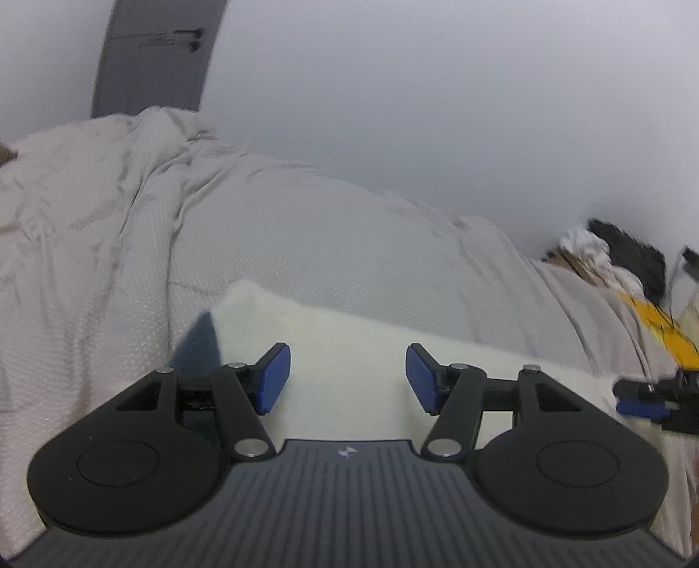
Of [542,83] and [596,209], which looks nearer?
[542,83]

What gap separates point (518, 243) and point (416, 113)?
0.690 m

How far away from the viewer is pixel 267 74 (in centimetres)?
109.1

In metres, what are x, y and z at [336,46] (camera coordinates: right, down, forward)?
(-0.066, -0.883, 1.010)

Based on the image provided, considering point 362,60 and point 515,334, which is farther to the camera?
point 362,60

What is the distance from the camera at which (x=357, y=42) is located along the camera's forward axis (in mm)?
991

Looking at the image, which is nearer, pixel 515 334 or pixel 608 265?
pixel 515 334

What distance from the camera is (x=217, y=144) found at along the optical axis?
0.728m

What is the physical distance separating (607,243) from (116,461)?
149.5 centimetres

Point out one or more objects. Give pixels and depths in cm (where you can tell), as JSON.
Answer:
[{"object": "bed", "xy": [306, 245], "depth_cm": 47.5}, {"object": "white fleece garment", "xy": [350, 358]}]

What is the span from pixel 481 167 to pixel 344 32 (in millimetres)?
754

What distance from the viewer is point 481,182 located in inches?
46.47

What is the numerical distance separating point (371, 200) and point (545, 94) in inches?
36.20

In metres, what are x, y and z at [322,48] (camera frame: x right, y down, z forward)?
(-0.120, -0.884, 1.019)

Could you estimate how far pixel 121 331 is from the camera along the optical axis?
0.232m

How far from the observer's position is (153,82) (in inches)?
44.43

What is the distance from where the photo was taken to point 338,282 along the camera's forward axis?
1.359ft

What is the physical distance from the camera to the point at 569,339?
1.540 ft
